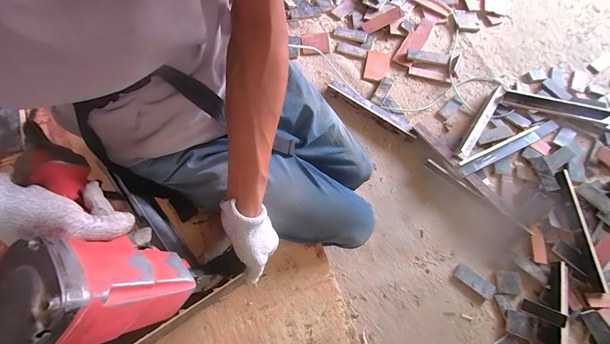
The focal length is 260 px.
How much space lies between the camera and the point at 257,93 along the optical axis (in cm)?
32.2

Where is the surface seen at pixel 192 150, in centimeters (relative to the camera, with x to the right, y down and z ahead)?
(-18.0, -3.5, 42.1)

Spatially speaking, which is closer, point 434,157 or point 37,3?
point 37,3

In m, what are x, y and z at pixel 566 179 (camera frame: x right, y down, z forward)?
(1.196, 0.034, 1.209)

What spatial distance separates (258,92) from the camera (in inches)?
12.66

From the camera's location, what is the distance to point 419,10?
1725 mm

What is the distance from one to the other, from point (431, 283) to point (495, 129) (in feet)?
2.827

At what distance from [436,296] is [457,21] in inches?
66.09

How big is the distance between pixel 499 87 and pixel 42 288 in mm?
1861

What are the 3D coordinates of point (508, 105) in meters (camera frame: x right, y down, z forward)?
(1.094, -0.358, 1.417)

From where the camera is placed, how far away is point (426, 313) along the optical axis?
3.452 feet

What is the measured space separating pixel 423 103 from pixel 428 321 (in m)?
1.060

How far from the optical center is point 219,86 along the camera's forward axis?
384mm

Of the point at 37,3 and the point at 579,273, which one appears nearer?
the point at 37,3

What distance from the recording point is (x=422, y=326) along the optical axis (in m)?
1.029

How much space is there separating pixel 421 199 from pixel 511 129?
63.6 centimetres

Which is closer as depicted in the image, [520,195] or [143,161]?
[143,161]

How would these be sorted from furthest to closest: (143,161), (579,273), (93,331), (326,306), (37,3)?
(579,273) → (326,306) → (143,161) → (93,331) → (37,3)

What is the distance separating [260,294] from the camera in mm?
464

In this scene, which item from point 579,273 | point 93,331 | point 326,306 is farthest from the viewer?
point 579,273

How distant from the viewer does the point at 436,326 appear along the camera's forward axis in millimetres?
1032

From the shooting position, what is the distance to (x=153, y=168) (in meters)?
0.422

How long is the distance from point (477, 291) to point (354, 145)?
0.899 meters
